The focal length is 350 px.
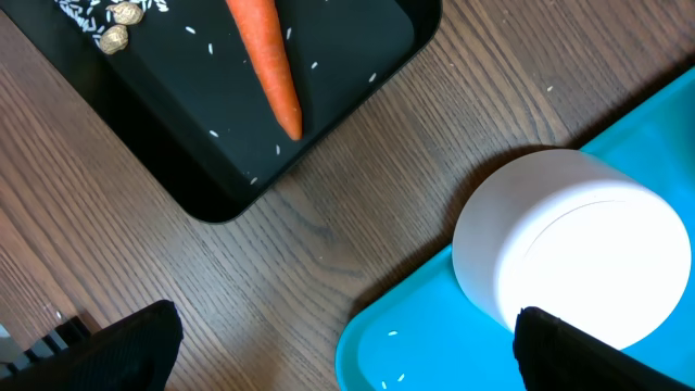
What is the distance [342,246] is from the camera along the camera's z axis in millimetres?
245

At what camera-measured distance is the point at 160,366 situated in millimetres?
86

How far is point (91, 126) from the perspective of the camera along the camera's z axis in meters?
0.248

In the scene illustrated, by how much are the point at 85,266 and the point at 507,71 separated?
0.330 metres

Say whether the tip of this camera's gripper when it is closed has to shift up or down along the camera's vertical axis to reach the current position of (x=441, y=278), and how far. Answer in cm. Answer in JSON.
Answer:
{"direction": "down", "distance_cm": 2.2}

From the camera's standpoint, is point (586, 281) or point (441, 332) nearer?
point (586, 281)

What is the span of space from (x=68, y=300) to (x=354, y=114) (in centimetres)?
26.1

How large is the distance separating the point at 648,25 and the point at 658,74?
2.9 cm

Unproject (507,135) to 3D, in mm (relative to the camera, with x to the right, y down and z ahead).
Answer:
(101, -39, 224)

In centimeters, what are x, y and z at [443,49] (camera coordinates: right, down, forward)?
(5.9, -9.2, 22.0)

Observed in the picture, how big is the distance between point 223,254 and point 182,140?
0.084m

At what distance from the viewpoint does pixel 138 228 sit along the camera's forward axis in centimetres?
25.6

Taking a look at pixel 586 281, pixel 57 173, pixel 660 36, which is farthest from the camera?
pixel 57 173

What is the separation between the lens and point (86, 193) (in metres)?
0.256

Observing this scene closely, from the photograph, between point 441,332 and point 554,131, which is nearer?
point 554,131

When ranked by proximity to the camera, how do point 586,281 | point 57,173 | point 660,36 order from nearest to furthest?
1. point 586,281
2. point 660,36
3. point 57,173

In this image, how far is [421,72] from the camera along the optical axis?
0.224 metres

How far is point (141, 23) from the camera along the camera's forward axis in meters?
0.231

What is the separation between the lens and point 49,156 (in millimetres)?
254

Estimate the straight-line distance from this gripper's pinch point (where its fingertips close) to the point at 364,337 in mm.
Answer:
166

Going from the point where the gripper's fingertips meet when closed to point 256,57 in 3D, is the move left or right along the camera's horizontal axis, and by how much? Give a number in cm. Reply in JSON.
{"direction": "left", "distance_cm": 5.4}

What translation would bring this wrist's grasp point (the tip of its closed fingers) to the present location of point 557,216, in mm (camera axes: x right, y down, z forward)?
(100, -24, 71)

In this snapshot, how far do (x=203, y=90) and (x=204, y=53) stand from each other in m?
0.024

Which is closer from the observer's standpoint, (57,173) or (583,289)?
(583,289)

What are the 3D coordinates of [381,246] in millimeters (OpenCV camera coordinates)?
(22, 34, 242)

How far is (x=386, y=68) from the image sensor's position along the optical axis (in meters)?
0.222
